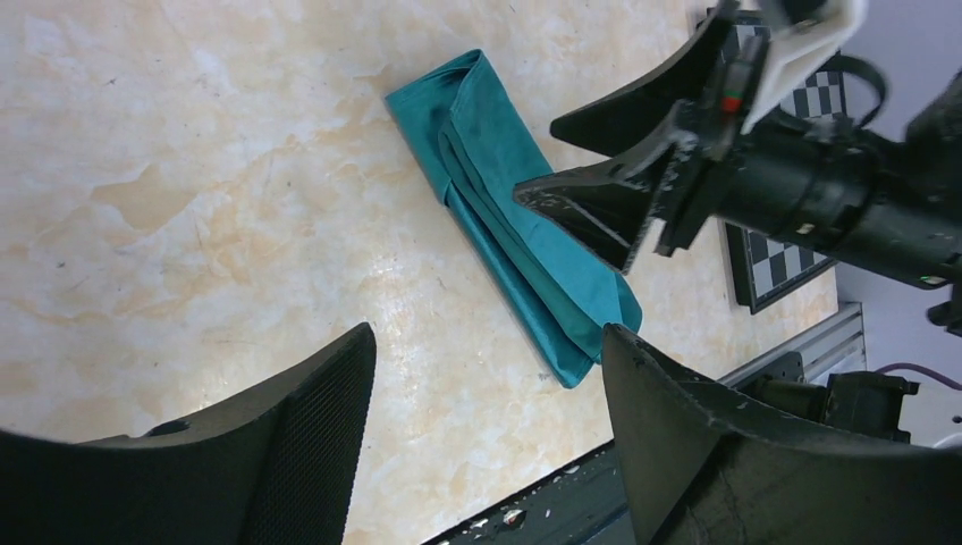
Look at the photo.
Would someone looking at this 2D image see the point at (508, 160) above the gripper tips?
Yes.
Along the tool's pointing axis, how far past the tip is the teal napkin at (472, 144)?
18.2 centimeters.
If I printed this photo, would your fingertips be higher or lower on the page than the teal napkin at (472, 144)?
Lower.
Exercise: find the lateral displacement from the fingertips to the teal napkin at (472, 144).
Left 1.1 centimeters.
